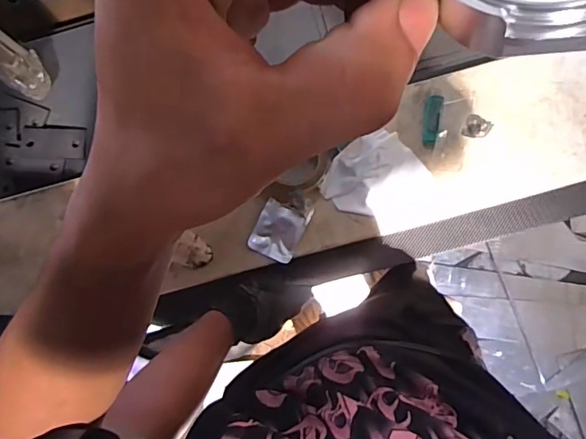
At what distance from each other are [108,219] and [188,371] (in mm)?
466

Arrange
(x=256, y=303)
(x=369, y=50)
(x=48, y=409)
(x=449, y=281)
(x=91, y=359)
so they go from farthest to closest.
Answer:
(x=449, y=281) > (x=256, y=303) > (x=48, y=409) > (x=91, y=359) > (x=369, y=50)

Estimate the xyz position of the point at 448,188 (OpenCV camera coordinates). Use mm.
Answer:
(232, -47, 756)

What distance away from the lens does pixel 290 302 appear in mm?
786

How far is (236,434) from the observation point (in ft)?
1.24

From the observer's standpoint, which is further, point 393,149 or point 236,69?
point 393,149

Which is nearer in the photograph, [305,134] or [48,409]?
[305,134]

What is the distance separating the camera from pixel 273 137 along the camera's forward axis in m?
0.12

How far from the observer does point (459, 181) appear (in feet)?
2.48

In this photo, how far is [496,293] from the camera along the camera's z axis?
156.9 centimetres

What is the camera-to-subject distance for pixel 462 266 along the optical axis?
1.59 metres

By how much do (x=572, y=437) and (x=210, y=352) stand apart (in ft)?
4.53

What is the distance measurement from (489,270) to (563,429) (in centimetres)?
52.2

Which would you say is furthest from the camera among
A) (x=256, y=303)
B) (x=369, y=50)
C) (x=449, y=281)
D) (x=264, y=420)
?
(x=449, y=281)

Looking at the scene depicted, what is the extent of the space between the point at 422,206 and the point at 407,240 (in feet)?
0.19

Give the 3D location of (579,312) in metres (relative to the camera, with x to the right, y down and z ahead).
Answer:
(0.872, 0.283, 1.543)

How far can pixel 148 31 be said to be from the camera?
4.74 inches

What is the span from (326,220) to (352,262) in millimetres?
89

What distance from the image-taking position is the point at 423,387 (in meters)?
0.42

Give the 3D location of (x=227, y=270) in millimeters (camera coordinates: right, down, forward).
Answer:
(-100, 78, 759)

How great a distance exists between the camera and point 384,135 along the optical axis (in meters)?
0.76

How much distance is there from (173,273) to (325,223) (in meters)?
0.24

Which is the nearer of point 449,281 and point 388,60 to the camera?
point 388,60
